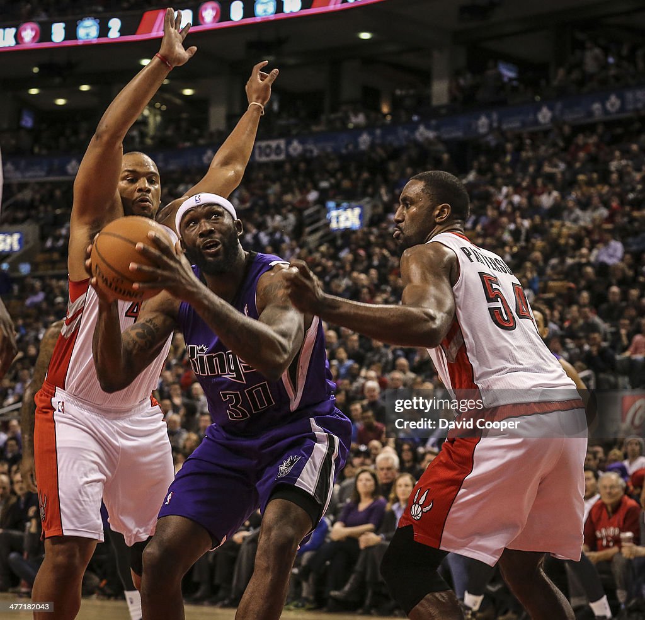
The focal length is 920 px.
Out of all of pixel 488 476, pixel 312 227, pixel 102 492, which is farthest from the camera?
pixel 312 227

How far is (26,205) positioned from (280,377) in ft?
87.4

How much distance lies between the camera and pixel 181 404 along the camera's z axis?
41.7ft

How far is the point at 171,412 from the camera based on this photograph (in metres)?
12.6

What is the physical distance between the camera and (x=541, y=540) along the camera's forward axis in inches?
146

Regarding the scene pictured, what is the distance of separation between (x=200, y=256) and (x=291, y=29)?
75.1 ft

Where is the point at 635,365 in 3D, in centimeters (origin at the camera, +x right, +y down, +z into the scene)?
(373, 66, 1094)

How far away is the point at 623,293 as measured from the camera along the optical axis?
44.4ft

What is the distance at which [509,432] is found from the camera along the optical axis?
3564 mm

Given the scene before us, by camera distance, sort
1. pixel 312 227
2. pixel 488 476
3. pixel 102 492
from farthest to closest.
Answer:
pixel 312 227
pixel 102 492
pixel 488 476

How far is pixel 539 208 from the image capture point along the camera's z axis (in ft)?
58.0

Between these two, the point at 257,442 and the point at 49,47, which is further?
the point at 49,47

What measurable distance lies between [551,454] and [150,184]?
8.08ft

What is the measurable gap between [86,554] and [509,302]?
7.16 feet

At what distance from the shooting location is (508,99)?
22.1m

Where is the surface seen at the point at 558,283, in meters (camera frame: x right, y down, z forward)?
(3.73, -0.42, 14.49)

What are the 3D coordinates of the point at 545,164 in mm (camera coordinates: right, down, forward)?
(4642, -3018, 19047)

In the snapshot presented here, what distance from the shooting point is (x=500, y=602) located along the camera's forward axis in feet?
26.8

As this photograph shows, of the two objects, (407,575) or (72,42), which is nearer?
(407,575)

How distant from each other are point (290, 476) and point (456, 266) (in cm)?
109

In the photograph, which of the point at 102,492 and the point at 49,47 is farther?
the point at 49,47

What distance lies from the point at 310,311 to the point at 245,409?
2.83ft

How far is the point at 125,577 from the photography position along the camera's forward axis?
5426mm
